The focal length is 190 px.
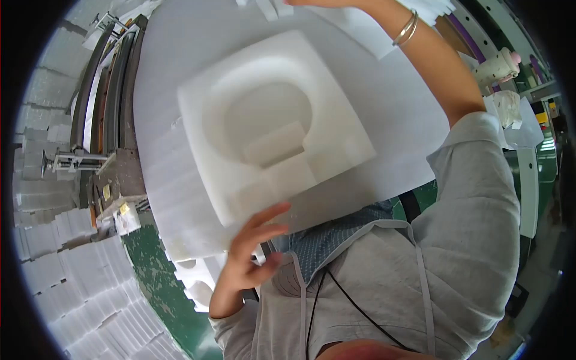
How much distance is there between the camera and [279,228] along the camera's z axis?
0.196m

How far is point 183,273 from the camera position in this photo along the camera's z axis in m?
0.777

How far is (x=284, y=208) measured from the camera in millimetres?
221

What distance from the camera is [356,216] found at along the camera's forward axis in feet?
1.412

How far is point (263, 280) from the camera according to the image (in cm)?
20.7

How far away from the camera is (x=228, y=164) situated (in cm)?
25.4

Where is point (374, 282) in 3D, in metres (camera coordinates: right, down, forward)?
(0.083, 0.099, 0.156)

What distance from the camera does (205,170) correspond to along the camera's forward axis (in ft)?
0.842

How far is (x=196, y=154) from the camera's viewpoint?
258mm

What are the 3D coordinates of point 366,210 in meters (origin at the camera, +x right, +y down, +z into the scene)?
(0.194, 0.065, 0.459)

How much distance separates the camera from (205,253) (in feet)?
1.238
